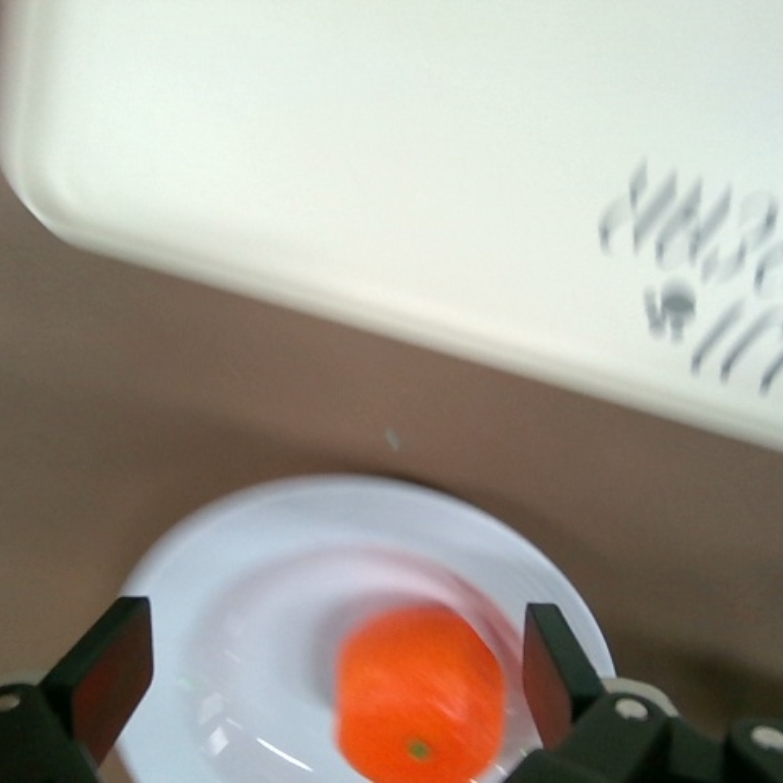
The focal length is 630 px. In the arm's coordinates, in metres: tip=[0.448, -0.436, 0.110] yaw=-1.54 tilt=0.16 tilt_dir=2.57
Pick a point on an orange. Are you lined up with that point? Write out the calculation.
Orange: pixel (418, 677)
Spot straight below the gripper: (372, 505)
Error right in the picture ≈ 0.019 m
Error up in the picture ≈ -0.063 m
Picture right, in the arm's axes = (cos(yaw), sin(yaw)) = (cos(-1.54), sin(-1.54)) = (0.031, -1.000)
Picture up, in the arm's axes = (-sin(yaw), cos(yaw)) = (1.000, 0.031)
Move = error right × picture right + error up × picture up = 0.019 × (0.031, -1.000) + (-0.063) × (1.000, 0.031) = (-0.062, -0.021) m
Target = tip + move = (0.448, -0.436) + (-0.062, -0.021) = (0.386, -0.457) m
Length of the move = √((-0.062)² + (-0.021)²) = 0.065 m
Lined up (within 0.02 m)? 0.065 ≥ 0.02, so no
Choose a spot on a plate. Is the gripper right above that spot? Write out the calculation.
Plate: pixel (255, 586)
Spot straight below the gripper: (372, 505)
Error right in the picture ≈ -0.053 m
Error up in the picture ≈ -0.043 m
Picture right, in the arm's axes = (cos(yaw), sin(yaw)) = (cos(-1.54), sin(-1.54)) = (0.031, -1.000)
Picture up, in the arm's axes = (-sin(yaw), cos(yaw)) = (1.000, 0.031)
Move = error right × picture right + error up × picture up = -0.053 × (0.031, -1.000) + (-0.043) × (1.000, 0.031) = (-0.045, 0.052) m
Target = tip + move = (0.448, -0.436) + (-0.045, 0.052) = (0.403, -0.384) m
Length of the move = √((-0.045)² + 0.052²) = 0.069 m
Lined up (within 0.02 m)? 0.069 ≥ 0.02, so no
